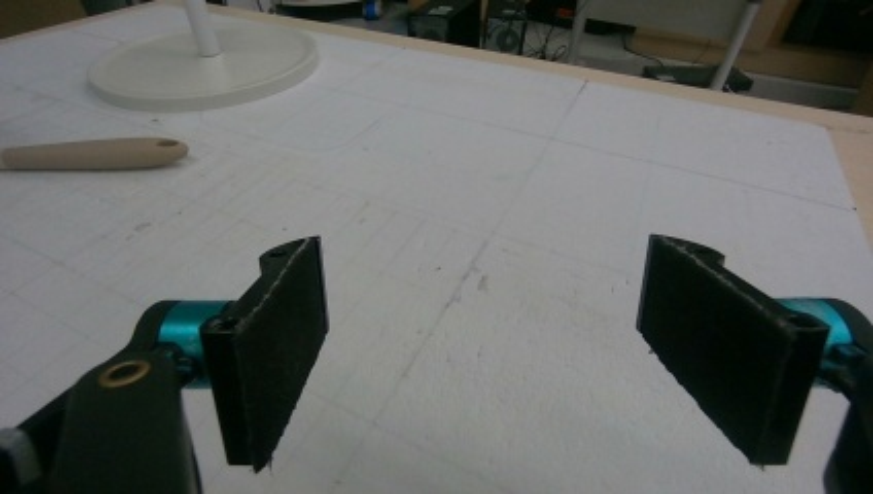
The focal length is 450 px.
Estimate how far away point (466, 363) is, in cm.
19.3
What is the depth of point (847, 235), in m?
0.260
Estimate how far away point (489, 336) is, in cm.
20.4
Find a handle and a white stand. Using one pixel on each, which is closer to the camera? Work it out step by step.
Handle: at (132, 153), depth ≈ 29.3 cm
White stand: at (178, 73), depth ≈ 40.6 cm
Compare the depths: 29.3 < 40.6
Closer to the camera: handle
